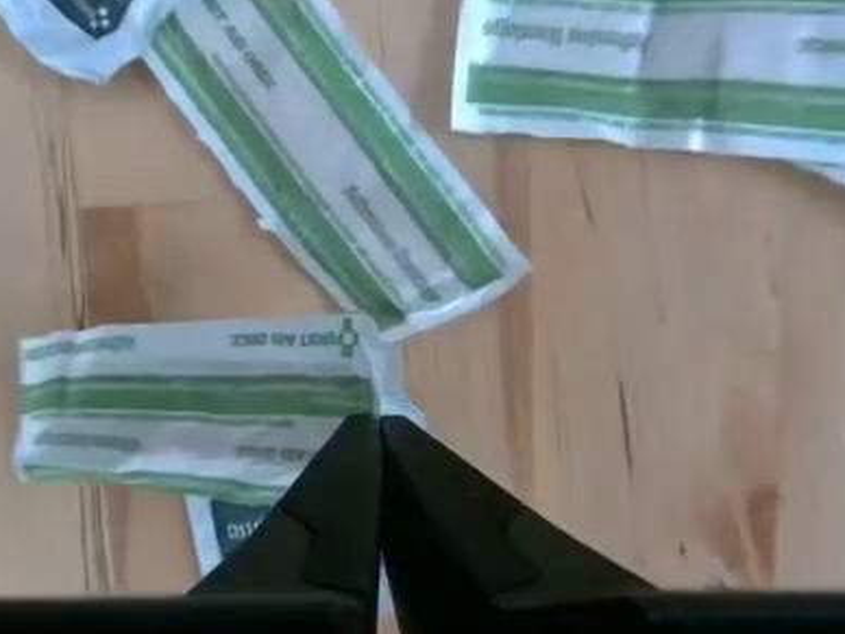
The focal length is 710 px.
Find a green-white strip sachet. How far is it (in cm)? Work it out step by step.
Position in the image: (340, 171)
Edge pixels: (251, 203), (395, 93)
Size in pixels = √((395 − 251)² + (203 − 93)²) = 181 px
True size ≈ 3.3 cm
Depth = focal length × true size / size in pixels = 710 × 3.3 / 181 = 12.9 cm
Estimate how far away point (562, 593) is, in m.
0.056
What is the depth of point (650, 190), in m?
0.125
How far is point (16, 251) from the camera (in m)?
0.144
